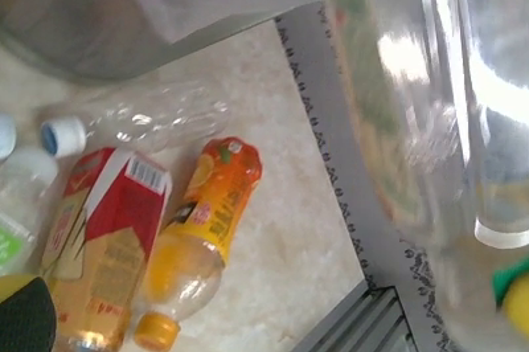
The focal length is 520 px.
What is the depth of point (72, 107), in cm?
43.1
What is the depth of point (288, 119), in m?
0.713
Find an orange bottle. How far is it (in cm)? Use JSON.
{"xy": [189, 256], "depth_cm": 41.7}
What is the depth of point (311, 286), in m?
0.628
